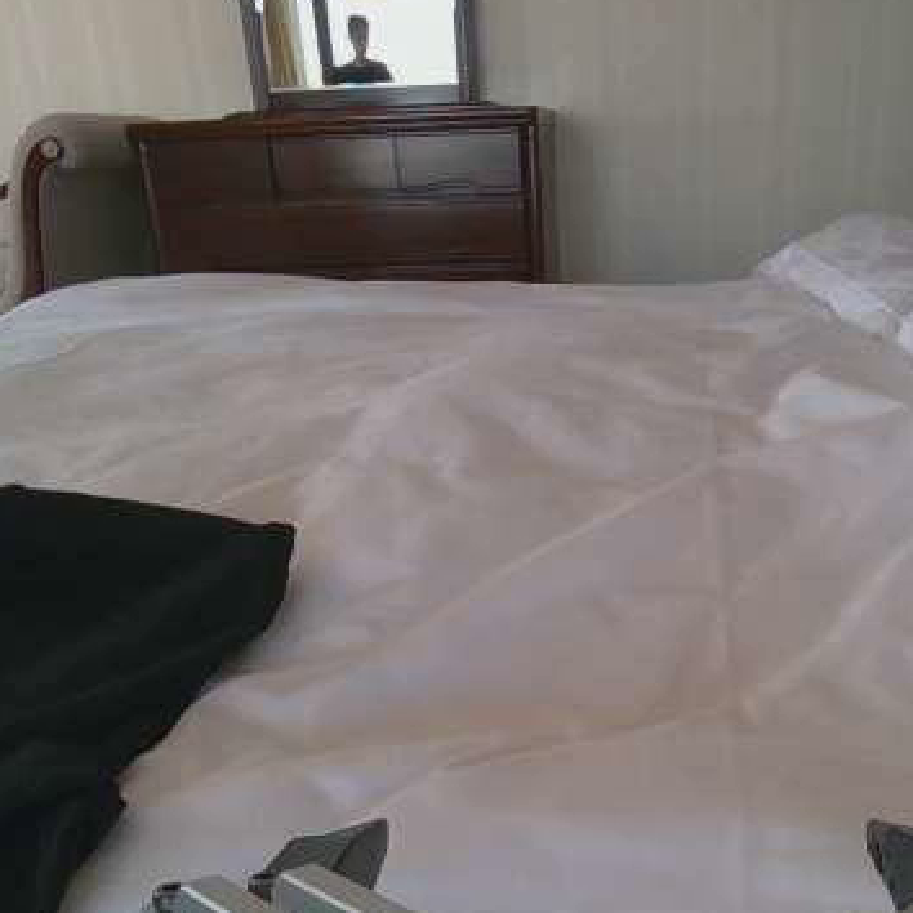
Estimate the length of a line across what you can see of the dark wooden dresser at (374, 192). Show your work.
Actual span ≈ 113.7 cm
Edges: (148, 192), (545, 192)
Apparent span = 545 - 148 = 397 px
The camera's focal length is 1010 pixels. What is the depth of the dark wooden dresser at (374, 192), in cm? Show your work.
Distance = focal length * actual span / apparent span = 1010 * 113.7 / 397 = 289.3 cm
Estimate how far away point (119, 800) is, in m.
0.326
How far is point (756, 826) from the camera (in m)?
0.306
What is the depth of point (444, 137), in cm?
275.4
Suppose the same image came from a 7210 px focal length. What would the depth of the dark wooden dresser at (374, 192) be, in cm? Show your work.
Distance = focal length * actual span / apparent span = 7210 * 113.7 / 397 = 2064.9 cm
